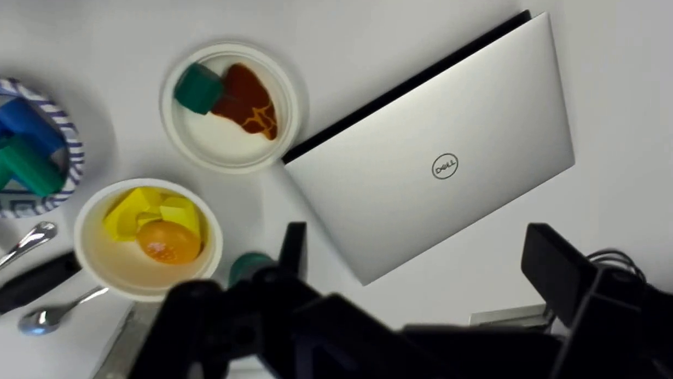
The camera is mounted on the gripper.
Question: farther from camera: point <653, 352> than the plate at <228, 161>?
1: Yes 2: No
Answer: 2

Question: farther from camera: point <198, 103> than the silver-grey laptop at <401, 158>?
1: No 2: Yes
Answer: 1

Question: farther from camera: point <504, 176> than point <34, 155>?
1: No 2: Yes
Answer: 2

